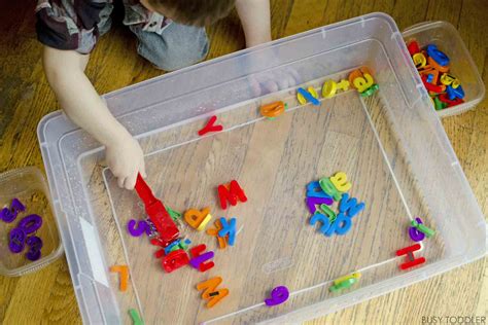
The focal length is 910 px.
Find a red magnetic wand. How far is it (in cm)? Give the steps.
Location: (157, 213)
Opposite edges: (137, 174), (172, 241)
Size in the image = √((172 - 137)² + (241 - 174)²) = 76 px
Actual size ≈ 11.8 cm
Distance = focal length · actual size / size in the image = 910 · 11.8 / 76 = 141.3 cm
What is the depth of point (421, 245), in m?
1.43
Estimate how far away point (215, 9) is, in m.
1.15
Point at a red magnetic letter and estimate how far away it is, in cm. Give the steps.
Location: (231, 194)
Opposite edges: (220, 197), (243, 190)
Size in the image = √((243 - 220)² + (197 - 190)²) = 24 px
Actual size ≈ 3.8 cm
Distance = focal length · actual size / size in the image = 910 · 3.8 / 24 = 144.1 cm
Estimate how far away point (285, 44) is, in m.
1.45
